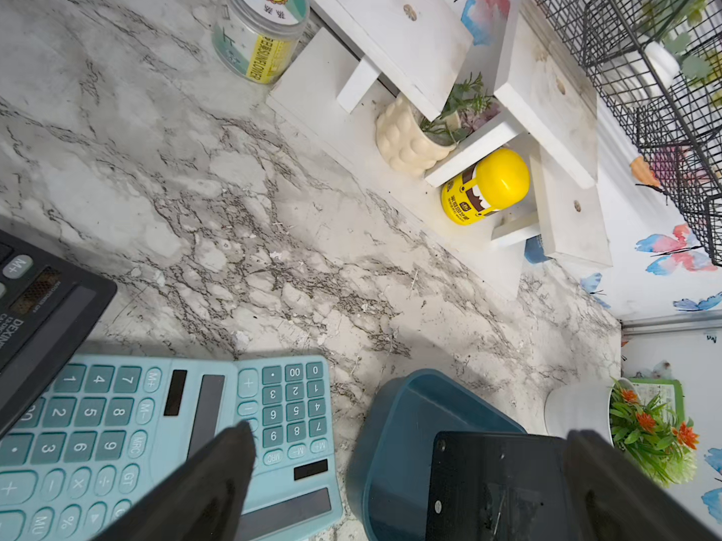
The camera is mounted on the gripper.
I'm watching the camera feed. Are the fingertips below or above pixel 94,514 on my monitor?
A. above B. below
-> A
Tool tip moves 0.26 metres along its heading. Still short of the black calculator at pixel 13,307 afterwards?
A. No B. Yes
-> A
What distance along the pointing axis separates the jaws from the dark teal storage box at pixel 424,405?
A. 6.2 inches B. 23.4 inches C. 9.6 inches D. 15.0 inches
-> C
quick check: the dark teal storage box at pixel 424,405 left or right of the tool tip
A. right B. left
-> A
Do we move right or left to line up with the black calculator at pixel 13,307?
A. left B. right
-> A
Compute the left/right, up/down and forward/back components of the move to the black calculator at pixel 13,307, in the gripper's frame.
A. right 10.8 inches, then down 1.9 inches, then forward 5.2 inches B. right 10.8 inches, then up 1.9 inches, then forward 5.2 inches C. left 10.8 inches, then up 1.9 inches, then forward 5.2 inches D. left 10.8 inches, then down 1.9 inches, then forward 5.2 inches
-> D
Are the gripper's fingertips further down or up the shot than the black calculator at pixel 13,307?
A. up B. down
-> B
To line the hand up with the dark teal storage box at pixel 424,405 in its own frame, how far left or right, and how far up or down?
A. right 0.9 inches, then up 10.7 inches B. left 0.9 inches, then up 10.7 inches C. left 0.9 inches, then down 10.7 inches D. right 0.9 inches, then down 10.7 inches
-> D
